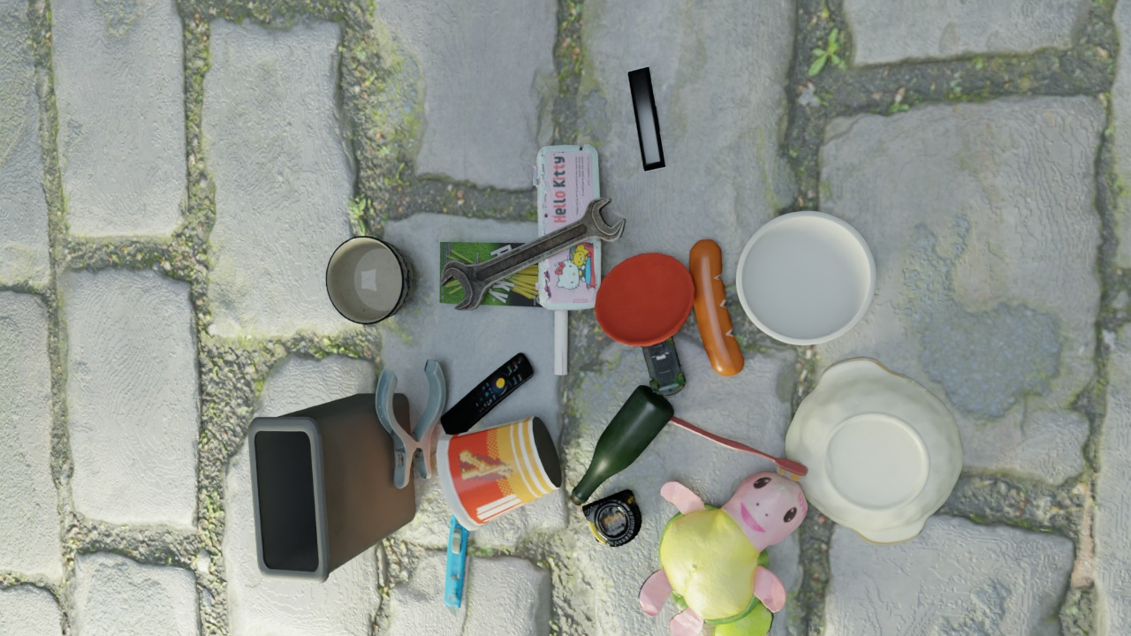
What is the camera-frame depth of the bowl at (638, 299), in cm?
96.5
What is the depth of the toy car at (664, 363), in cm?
98.0
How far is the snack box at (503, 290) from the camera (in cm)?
104.5
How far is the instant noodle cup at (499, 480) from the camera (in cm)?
101.6
